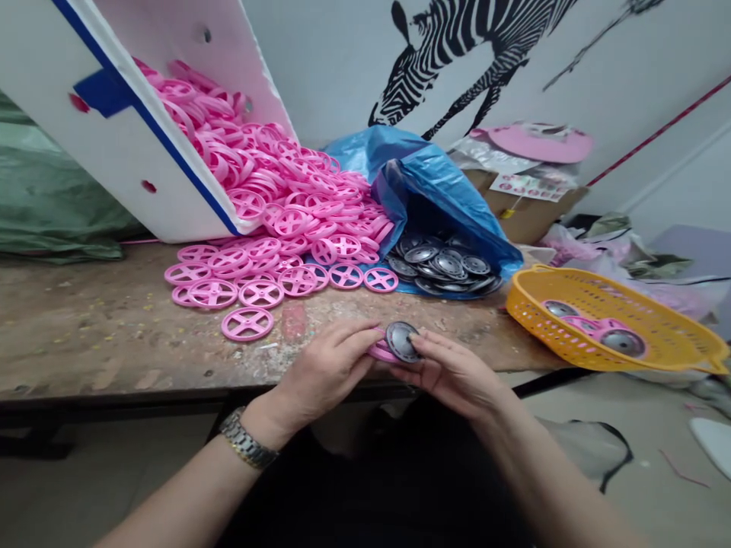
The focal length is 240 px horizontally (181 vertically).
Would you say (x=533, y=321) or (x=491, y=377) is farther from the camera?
(x=533, y=321)

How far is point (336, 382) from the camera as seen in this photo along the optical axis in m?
0.21

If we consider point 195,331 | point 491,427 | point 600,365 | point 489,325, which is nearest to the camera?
point 491,427

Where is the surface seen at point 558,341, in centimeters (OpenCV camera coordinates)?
(26.9, 12.5, 36.2)

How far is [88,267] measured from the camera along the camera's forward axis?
0.36 meters

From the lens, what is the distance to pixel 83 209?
39.5 centimetres

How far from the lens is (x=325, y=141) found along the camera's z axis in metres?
1.08

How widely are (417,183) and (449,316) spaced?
30.8cm

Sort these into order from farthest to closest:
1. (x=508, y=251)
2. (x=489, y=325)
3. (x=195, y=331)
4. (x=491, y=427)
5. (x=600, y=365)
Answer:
1. (x=508, y=251)
2. (x=489, y=325)
3. (x=600, y=365)
4. (x=195, y=331)
5. (x=491, y=427)

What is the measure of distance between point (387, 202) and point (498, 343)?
366 millimetres

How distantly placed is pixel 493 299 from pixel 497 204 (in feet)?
2.50

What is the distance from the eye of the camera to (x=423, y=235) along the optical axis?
0.57 metres

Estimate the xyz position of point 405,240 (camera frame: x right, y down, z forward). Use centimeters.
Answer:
(8.7, -10.0, 55.4)

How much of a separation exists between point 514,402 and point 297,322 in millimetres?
269

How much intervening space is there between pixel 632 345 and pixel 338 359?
1.525ft

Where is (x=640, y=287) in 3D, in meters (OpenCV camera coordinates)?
(1.027, 0.069, 0.998)

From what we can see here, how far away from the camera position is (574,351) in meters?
0.35

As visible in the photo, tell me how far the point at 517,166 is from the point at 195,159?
3.484 ft

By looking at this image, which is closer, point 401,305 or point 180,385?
point 180,385

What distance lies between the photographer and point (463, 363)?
245mm

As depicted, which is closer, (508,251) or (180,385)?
(180,385)

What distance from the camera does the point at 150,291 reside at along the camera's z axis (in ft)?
1.13

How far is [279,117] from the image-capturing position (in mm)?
559
